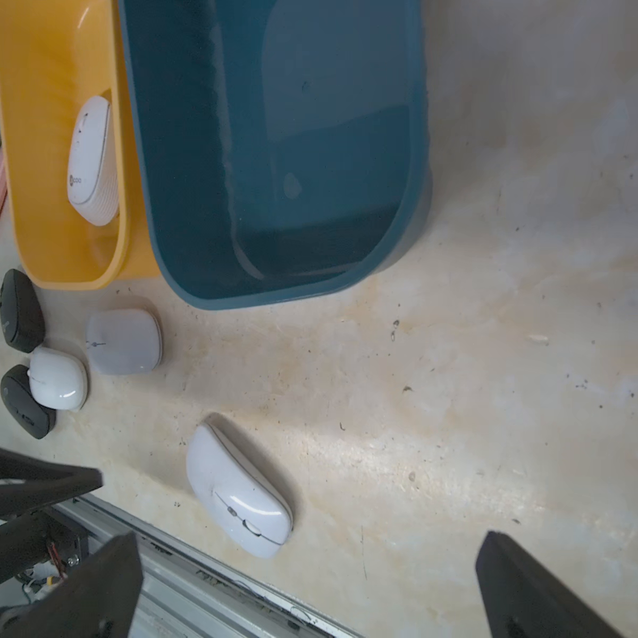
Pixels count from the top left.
**Question:** Would the hand remain short of the white mouse at <90, 160> following a 100 mm forward move along its axis? Answer in JSON.
**Answer:** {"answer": true}

**Question:** Is the target, the white mouse at <90, 160>, left or right of where the fingers are? Answer in JSON.
**Answer:** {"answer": "left"}

**Question:** Teleop check: in the wrist view, should I jog up or down to line up with the white mouse at <90, 160>, and how far (mm)? No need to be exact. Answer in JSON. Count down as positive.
**Answer:** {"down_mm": -77}

